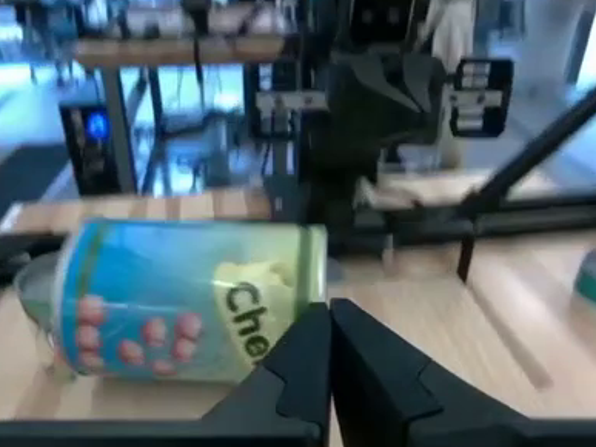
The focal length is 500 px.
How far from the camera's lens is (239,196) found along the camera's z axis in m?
0.689

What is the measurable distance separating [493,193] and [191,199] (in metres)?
0.382

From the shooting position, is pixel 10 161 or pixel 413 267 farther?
pixel 10 161

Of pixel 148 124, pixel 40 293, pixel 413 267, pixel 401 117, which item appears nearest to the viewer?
pixel 401 117

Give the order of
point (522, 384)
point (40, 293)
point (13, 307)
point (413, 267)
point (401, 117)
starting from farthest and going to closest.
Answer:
point (413, 267) > point (13, 307) > point (522, 384) > point (40, 293) > point (401, 117)

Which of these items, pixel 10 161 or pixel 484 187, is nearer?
pixel 484 187

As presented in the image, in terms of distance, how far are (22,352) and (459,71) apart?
1.380ft

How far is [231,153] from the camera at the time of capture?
257.0 cm

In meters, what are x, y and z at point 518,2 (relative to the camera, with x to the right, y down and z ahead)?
(1.628, -1.638, 3.764)

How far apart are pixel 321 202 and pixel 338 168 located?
4.2 cm

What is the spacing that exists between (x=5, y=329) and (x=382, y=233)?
0.391 m

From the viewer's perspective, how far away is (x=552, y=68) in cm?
385.1

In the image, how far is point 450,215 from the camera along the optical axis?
0.585m

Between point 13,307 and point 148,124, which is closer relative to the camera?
point 13,307

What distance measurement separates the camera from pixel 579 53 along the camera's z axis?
146.84 inches

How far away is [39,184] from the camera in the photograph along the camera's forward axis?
258.1cm

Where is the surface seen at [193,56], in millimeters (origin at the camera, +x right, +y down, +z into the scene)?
(-342, -542, 1615)

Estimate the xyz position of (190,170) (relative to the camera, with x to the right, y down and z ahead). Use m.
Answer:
(-0.520, -0.254, 2.385)

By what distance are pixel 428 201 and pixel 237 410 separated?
2.045 feet

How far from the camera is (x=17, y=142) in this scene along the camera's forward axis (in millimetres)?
3069

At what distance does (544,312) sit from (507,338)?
0.203ft

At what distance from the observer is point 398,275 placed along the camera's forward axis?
1.750ft

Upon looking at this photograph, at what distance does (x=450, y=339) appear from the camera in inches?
17.59
